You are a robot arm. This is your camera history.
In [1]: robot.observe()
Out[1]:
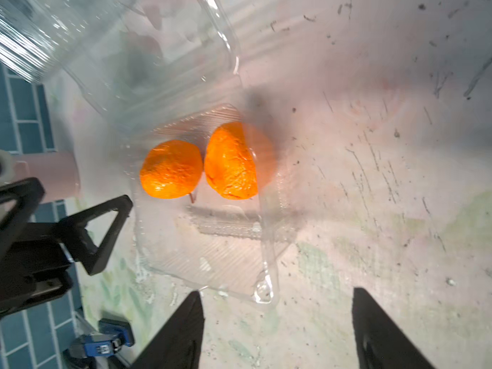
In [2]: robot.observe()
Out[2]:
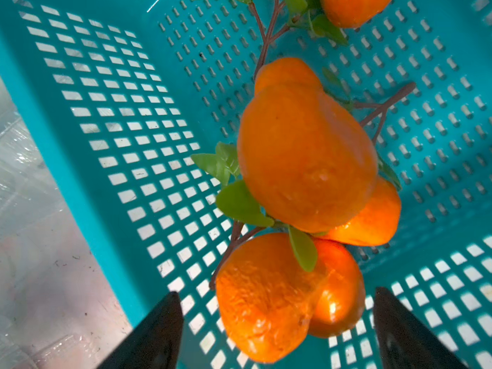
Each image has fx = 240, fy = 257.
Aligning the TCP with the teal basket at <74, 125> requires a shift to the left.
